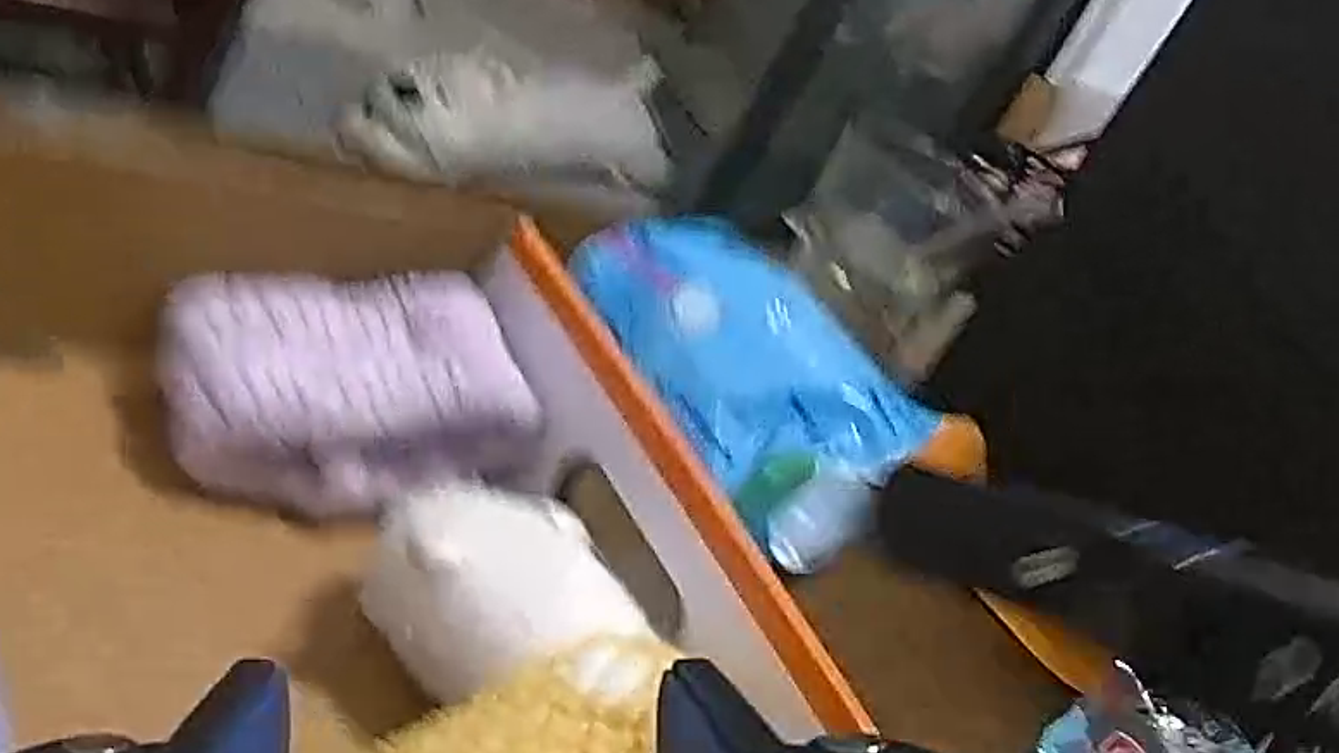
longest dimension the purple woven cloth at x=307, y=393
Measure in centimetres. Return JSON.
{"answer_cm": 10}
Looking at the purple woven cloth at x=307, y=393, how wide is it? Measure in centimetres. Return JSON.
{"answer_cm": 7}
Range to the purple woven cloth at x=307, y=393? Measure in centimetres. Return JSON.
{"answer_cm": 33}
